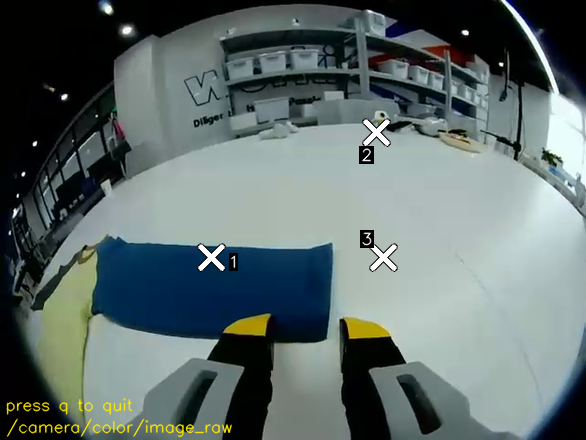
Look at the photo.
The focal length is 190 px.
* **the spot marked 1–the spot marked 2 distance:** 0.766 m
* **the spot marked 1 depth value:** 0.180 m
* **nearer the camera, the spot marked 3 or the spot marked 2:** The spot marked 3
